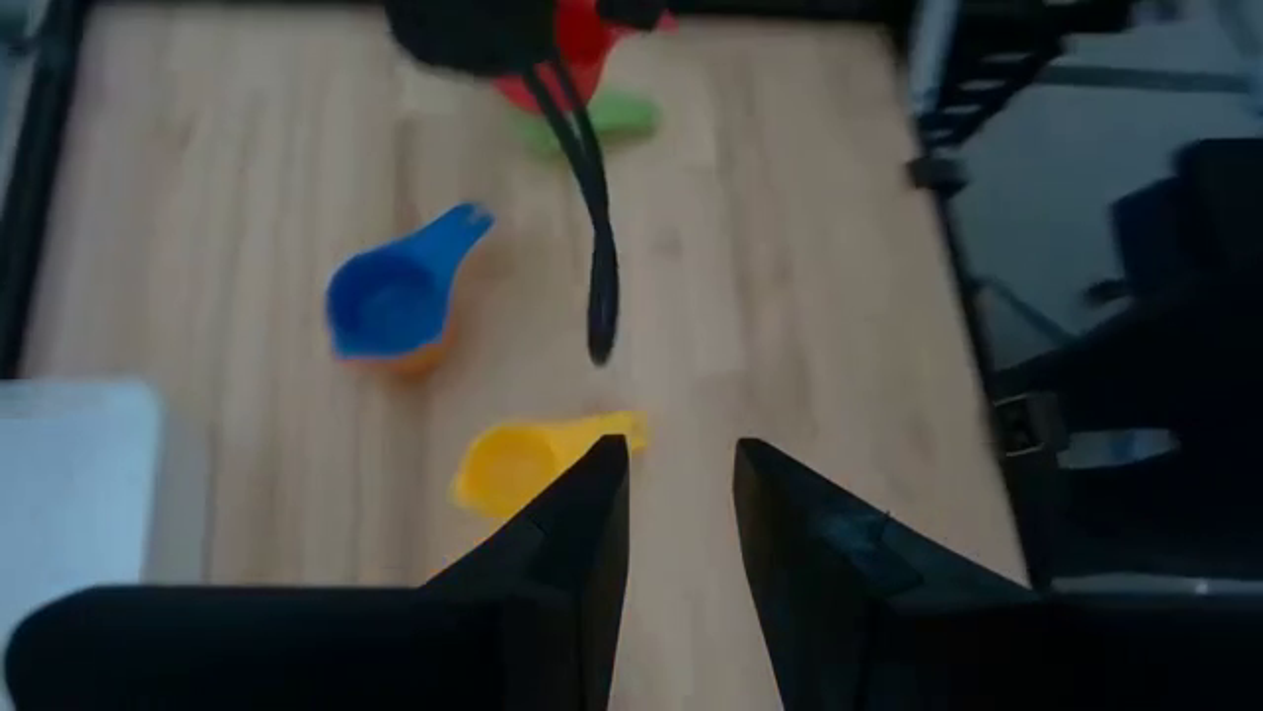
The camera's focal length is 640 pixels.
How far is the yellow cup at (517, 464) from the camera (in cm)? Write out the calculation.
Actual span ≈ 12.6 cm
Edge pixels: (455, 497), (619, 410)
Span in the image = sqrt((619 - 455)^2 + (497 - 410)^2) = 186 px
Distance = focal length * actual span / span in the image = 640 * 12.6 / 186 = 43.4 cm
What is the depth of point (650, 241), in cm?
53.5
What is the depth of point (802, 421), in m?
0.505
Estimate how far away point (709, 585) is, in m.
0.458
